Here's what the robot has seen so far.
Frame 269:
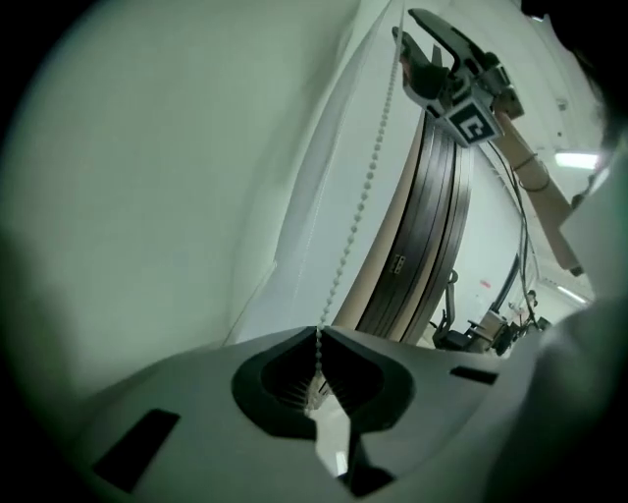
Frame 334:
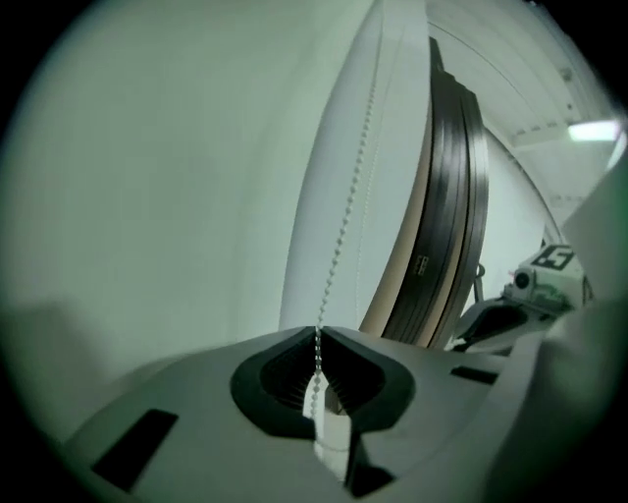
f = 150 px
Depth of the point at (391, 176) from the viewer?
10.3in.
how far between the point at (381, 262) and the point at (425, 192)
9.7in.
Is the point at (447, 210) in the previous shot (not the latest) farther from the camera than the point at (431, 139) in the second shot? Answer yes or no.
Yes.
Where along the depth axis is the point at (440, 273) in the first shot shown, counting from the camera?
23.4in.
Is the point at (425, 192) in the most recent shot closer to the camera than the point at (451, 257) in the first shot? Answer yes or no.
Yes.
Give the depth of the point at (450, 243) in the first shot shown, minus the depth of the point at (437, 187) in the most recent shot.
8.3in.
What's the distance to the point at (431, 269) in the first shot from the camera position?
23.2in.
